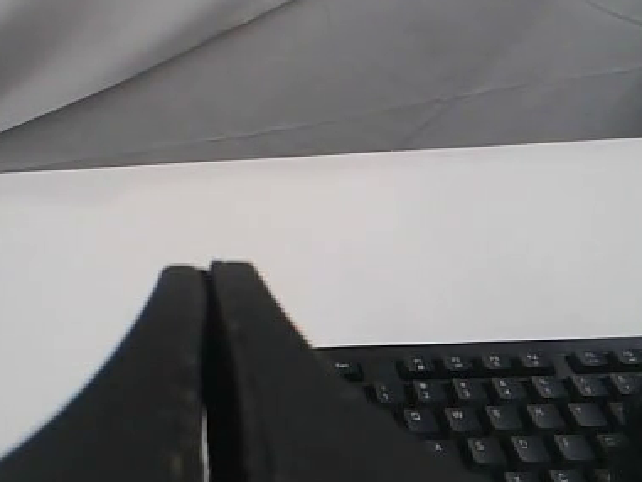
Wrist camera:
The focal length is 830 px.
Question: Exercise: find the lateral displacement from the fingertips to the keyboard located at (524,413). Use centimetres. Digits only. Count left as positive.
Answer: -10.5

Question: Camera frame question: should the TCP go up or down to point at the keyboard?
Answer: down

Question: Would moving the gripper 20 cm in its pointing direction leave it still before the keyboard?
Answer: no

